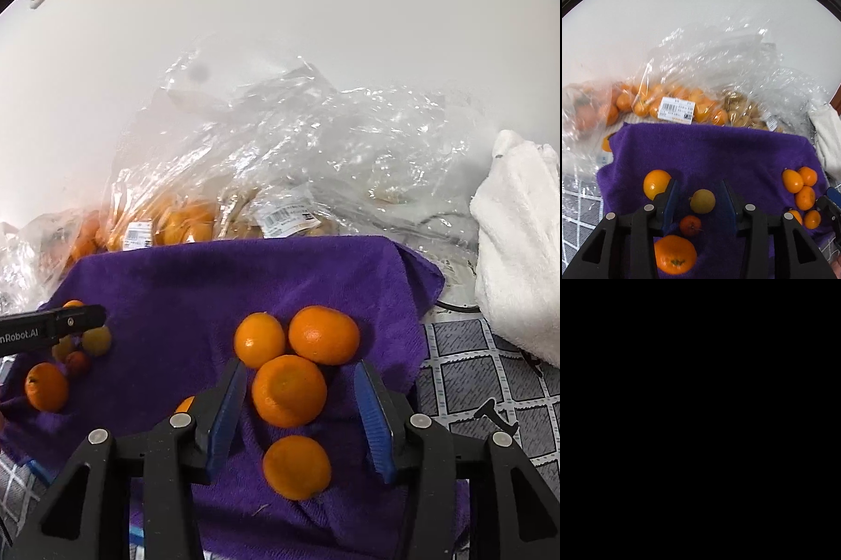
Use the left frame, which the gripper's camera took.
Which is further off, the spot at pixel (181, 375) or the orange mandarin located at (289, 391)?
spot at pixel (181, 375)

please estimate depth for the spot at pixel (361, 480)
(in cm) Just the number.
11.1

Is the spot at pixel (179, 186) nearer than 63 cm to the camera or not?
yes

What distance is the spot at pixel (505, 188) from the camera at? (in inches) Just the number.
6.3

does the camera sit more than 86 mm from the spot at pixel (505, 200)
yes

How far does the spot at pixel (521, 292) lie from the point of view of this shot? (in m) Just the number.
0.131

